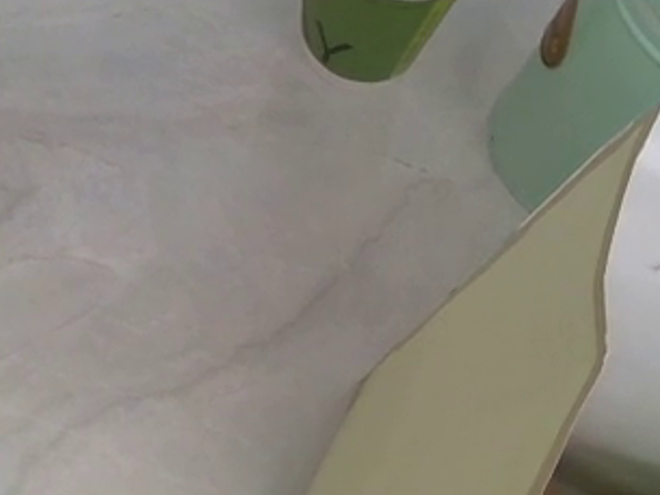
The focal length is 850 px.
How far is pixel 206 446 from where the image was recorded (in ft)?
1.26

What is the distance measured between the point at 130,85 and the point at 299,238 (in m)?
0.12

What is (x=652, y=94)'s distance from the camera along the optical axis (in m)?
0.35

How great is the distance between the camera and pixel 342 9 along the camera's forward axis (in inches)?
15.79

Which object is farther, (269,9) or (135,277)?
(269,9)

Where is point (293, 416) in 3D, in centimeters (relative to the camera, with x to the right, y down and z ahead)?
(-1.7, 8.0, 39.8)

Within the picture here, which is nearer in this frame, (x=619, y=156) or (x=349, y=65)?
(x=619, y=156)

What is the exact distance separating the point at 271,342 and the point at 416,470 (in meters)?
0.20

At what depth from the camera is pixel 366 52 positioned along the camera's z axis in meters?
0.43

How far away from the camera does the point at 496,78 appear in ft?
1.60

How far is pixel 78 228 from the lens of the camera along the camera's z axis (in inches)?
16.21

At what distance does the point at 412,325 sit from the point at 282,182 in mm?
99

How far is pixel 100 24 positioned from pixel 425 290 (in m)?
0.22

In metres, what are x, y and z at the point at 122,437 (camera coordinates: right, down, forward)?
(-0.095, 0.087, 0.380)

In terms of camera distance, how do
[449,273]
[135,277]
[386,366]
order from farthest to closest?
1. [449,273]
2. [135,277]
3. [386,366]

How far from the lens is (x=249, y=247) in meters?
0.42

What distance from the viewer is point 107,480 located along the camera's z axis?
0.37 meters

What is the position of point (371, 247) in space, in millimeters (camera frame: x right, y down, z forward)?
(21, 1, 436)

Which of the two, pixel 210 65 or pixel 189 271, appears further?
pixel 210 65

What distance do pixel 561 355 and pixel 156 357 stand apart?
27.4cm

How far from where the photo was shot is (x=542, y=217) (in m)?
0.21

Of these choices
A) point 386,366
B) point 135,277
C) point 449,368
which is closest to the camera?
point 449,368

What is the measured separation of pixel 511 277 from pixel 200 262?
230 millimetres
